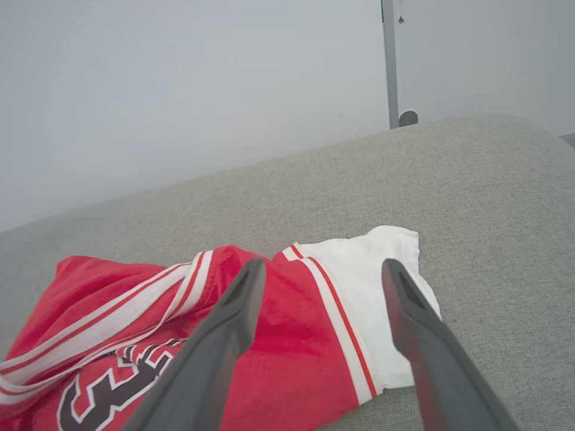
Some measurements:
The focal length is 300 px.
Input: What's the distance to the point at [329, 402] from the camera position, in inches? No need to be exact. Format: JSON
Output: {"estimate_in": 8}
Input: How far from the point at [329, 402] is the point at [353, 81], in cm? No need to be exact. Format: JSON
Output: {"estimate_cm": 54}
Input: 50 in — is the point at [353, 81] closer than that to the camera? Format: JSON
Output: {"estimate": true}
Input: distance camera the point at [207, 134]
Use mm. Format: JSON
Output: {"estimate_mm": 624}
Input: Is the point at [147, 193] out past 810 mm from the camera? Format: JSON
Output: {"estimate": false}
